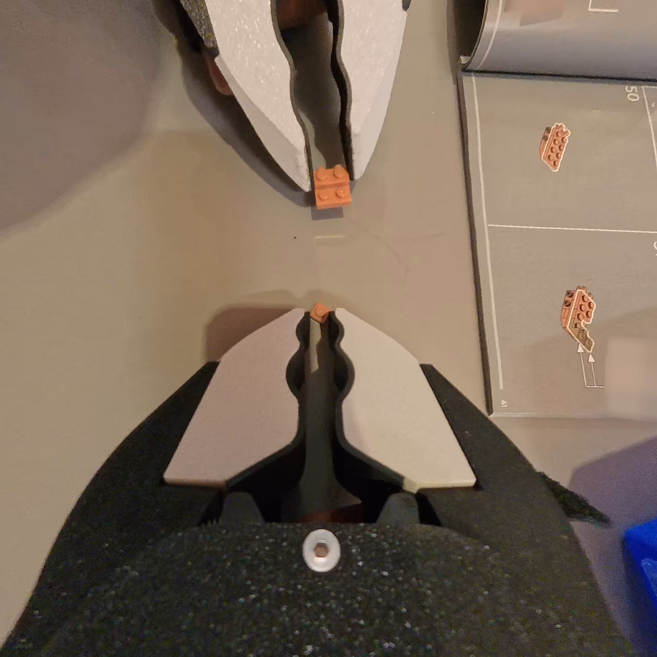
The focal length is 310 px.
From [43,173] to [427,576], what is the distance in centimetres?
22.1

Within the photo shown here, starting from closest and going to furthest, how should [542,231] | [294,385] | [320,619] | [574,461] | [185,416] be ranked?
1. [320,619]
2. [185,416]
3. [294,385]
4. [574,461]
5. [542,231]

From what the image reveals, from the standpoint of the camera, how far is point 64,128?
0.159 metres

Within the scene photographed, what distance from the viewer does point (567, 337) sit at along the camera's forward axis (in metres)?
0.153

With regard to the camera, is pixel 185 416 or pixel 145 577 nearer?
pixel 145 577

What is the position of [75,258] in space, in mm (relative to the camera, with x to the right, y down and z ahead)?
(-120, -33, 145)

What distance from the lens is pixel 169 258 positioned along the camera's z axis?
14.9 centimetres

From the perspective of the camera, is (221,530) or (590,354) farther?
(590,354)

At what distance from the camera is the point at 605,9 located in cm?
15.7

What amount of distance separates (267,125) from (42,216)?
0.391 ft

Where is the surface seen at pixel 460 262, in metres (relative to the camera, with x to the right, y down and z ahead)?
(0.066, -0.033, 0.160)

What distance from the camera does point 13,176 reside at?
0.496ft

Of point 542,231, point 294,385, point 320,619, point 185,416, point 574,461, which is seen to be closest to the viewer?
point 320,619

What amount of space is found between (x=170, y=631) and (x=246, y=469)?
0.027 meters

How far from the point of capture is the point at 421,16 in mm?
192

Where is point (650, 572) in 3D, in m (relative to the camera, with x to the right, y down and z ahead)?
(0.108, 0.083, 0.107)

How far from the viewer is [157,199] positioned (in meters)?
0.155

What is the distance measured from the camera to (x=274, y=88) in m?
0.118

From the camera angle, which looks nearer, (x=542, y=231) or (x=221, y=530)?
(x=221, y=530)

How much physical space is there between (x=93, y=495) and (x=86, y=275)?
0.404ft

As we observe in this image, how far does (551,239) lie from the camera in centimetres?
16.4

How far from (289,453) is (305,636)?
0.032 m

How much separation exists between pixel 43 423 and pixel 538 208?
25.4cm
